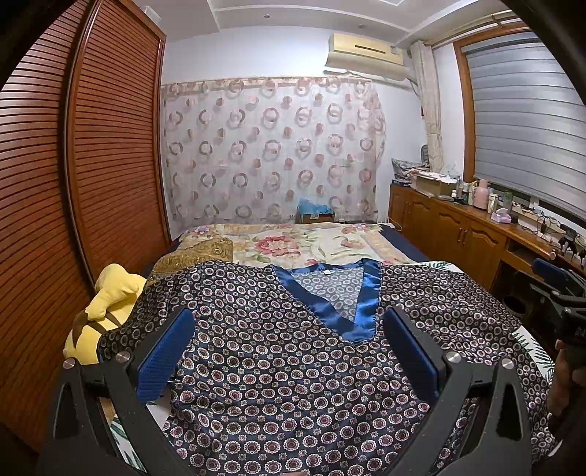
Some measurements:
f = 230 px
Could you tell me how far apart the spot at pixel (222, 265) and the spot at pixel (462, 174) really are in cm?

Close to 219.4 centimetres.

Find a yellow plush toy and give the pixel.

(106, 311)

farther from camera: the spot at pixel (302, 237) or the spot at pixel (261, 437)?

It's the spot at pixel (302, 237).

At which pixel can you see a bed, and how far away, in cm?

(304, 242), 133.2 centimetres

